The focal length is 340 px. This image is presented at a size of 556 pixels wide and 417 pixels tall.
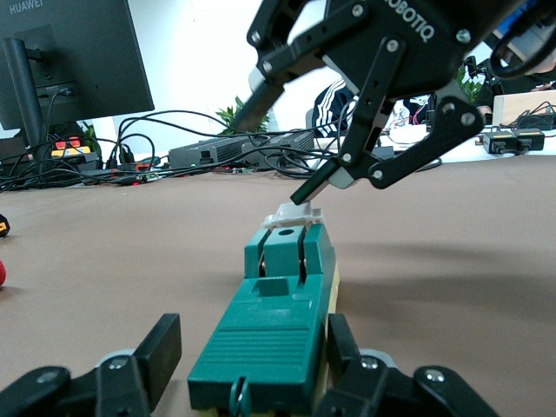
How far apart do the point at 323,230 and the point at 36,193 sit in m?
0.77

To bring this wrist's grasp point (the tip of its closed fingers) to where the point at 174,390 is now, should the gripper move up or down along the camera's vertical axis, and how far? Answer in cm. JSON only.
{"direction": "down", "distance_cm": 1.8}

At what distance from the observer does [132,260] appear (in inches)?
11.95

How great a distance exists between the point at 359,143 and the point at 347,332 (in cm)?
10.7

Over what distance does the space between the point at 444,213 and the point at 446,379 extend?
26.4 cm

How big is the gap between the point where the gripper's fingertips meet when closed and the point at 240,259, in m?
0.12

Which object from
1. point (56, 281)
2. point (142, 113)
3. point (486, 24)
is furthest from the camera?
point (142, 113)

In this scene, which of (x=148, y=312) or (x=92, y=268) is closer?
(x=148, y=312)

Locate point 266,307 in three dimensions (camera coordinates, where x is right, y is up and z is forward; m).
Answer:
(-0.006, -0.042, 0.148)

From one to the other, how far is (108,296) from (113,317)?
0.03 metres

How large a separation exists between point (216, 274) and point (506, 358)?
187 mm

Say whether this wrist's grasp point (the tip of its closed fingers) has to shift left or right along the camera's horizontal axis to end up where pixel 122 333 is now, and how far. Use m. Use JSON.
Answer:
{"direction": "left", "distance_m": 0.083}

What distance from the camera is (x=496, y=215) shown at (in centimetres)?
31.0

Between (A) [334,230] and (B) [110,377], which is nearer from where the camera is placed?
(B) [110,377]

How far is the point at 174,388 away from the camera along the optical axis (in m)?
0.15

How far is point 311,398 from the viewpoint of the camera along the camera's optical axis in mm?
108

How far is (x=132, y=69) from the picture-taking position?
787 millimetres

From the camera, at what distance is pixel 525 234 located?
267mm

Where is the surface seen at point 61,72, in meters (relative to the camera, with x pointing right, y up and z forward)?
(-0.547, 0.350, 0.833)

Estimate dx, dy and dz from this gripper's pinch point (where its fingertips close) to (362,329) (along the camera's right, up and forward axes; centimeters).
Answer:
(5.4, 0.0, 1.3)

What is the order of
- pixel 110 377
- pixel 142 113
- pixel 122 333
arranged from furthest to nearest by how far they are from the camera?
pixel 142 113 > pixel 122 333 > pixel 110 377

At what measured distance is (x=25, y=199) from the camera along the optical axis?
66.3 cm

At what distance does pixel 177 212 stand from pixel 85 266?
0.516 feet

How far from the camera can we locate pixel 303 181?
0.55m

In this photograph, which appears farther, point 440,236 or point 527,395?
point 440,236

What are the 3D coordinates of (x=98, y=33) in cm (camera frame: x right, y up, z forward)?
(-42.3, 41.7, 77.6)

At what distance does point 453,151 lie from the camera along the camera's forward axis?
671mm
